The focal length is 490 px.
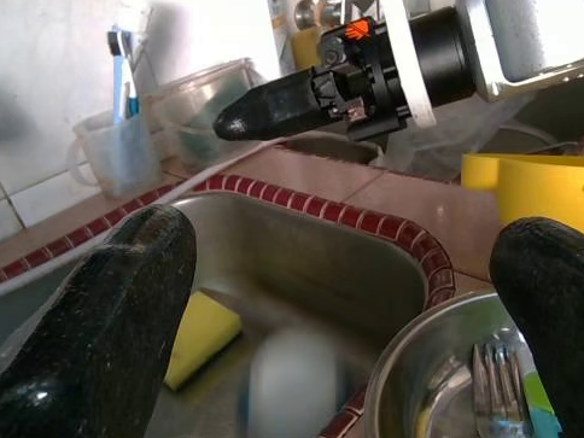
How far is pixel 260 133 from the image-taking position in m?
0.266

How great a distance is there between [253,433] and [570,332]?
0.403 metres

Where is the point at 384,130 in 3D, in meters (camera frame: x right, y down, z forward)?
(0.048, -0.046, 0.248)

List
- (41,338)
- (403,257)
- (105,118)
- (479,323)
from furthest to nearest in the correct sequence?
(105,118)
(403,257)
(479,323)
(41,338)

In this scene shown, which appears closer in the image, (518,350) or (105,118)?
(518,350)

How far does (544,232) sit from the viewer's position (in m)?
0.088

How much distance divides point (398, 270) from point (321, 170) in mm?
151

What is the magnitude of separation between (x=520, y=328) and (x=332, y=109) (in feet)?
0.575

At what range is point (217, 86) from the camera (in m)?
0.481

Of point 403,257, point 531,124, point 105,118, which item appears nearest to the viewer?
point 403,257

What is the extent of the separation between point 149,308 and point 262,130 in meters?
0.196

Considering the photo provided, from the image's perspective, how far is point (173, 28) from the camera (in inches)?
22.22

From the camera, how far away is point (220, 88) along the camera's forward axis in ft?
1.586

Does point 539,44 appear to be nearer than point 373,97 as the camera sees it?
Yes

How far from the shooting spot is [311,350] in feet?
1.563

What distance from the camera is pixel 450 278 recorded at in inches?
11.85

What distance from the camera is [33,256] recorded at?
44.8cm

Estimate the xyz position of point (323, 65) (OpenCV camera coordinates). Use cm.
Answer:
(1.6, -7.6, 23.6)

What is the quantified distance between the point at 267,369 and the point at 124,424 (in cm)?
43.0

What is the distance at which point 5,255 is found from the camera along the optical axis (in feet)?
1.504

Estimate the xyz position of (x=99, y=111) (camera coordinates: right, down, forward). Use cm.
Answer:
(-20.8, -11.7, 52.7)

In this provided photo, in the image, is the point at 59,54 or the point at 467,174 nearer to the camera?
the point at 467,174

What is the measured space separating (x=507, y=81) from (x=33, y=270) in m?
0.400
